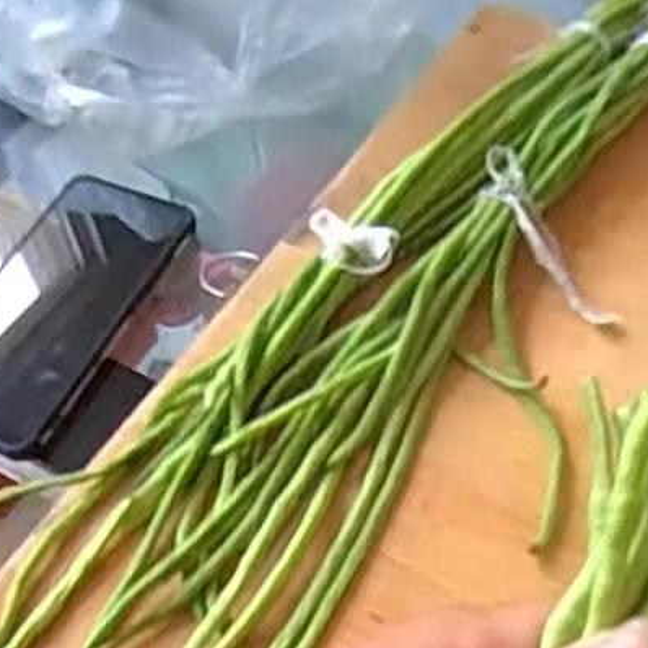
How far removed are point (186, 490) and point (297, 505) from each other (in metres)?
0.049

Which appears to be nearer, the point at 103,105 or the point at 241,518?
the point at 241,518

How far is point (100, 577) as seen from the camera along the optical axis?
435 mm

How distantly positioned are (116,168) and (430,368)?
309 millimetres

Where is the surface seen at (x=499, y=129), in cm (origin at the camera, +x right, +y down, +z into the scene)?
(9.1, -10.1, 56.3)

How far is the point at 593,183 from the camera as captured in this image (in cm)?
55.9

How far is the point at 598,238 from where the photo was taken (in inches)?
21.11

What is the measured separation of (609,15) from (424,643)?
1.514 ft

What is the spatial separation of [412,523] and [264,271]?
162mm

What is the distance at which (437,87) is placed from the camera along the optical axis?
24.88 inches

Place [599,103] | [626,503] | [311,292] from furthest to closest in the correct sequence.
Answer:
[599,103]
[311,292]
[626,503]

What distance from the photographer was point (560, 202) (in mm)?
546

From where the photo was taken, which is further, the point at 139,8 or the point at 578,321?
the point at 139,8

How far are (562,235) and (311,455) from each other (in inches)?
7.00

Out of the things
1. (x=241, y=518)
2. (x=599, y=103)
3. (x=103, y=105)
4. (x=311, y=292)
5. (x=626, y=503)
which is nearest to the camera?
(x=626, y=503)

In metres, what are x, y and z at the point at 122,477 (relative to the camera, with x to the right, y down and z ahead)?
(-0.089, 0.068, 0.461)

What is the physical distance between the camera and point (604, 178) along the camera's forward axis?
1.842 feet

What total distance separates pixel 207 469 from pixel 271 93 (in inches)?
10.37

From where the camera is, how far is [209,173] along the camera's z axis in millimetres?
845

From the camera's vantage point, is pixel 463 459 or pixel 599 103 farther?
pixel 599 103

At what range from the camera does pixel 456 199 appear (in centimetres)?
54.9

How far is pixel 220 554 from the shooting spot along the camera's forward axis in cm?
43.2

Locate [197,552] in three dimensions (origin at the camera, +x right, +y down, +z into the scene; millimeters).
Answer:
(-53, 96, 438)
